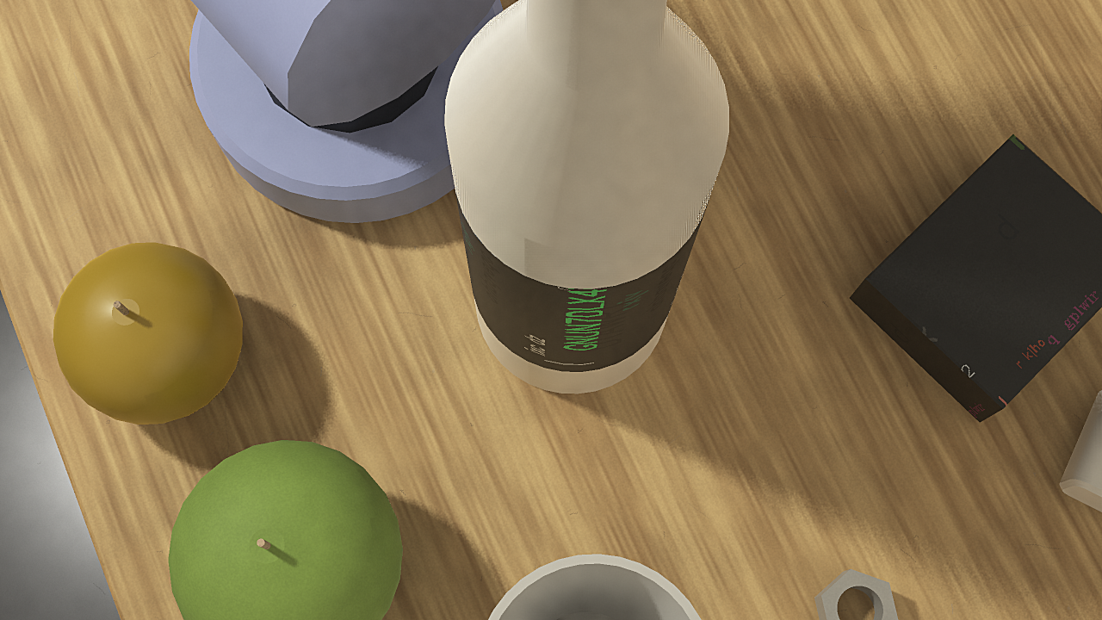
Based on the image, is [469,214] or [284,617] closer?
[469,214]

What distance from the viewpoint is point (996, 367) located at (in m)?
0.513

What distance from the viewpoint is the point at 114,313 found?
1.582 feet

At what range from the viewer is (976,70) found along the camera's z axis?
0.576 meters

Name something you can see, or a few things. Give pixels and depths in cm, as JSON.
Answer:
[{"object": "box", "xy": [992, 280], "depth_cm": 52.2}]

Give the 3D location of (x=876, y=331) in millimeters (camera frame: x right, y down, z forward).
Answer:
(128, 9, 547)

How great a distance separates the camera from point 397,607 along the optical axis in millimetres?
518

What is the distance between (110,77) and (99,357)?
146 mm

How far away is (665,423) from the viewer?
0.537 m

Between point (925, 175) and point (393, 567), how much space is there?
0.266 meters

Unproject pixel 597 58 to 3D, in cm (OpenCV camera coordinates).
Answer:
(1.0, -5.4, 30.0)

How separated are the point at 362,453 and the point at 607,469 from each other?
9.4 centimetres

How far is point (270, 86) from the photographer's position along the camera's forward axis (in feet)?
1.387

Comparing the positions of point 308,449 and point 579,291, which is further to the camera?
point 308,449

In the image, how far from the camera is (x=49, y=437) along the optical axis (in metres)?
1.216

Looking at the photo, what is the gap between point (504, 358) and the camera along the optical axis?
0.526 meters

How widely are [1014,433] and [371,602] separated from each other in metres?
0.255

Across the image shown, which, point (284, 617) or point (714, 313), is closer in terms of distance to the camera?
point (284, 617)
